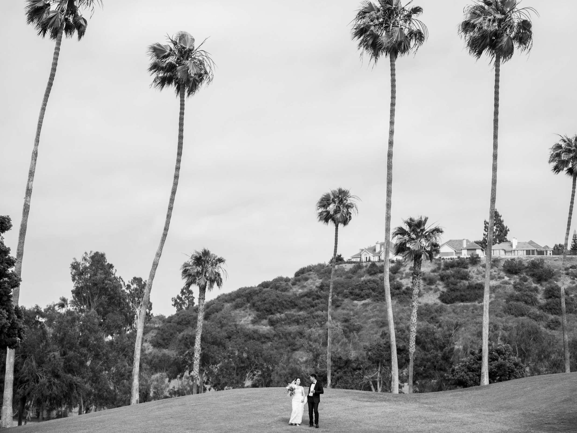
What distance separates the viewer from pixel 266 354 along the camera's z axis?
2677 inches

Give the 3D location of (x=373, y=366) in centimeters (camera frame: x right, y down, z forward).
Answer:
(783, 1385, 5586)

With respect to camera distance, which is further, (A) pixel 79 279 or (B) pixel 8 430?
(A) pixel 79 279

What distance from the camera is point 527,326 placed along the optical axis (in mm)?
60001

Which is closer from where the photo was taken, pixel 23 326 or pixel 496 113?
pixel 23 326

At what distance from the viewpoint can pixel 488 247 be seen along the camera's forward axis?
37689 millimetres

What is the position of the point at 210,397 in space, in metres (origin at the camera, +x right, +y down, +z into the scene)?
(-4.26, 9.90, 33.11)

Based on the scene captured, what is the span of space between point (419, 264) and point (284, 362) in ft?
78.4

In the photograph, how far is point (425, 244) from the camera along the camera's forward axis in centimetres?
4731

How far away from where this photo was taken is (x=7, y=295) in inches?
1046

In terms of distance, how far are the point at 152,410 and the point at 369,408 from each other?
10787 mm

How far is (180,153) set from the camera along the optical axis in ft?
132

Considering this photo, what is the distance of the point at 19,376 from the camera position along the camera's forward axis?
45.4 meters

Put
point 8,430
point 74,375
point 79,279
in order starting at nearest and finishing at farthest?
point 8,430, point 74,375, point 79,279

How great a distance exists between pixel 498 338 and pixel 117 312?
48.4 m

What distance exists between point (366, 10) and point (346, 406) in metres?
23.8

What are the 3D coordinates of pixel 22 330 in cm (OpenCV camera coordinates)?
(-1205, 519, 2737)

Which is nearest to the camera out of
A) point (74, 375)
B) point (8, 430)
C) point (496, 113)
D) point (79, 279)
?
point (8, 430)

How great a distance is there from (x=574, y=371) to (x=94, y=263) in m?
56.5

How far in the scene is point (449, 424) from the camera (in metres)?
22.2

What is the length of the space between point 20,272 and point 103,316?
157ft

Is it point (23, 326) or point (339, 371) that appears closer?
point (23, 326)

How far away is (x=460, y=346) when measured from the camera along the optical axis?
58857 millimetres
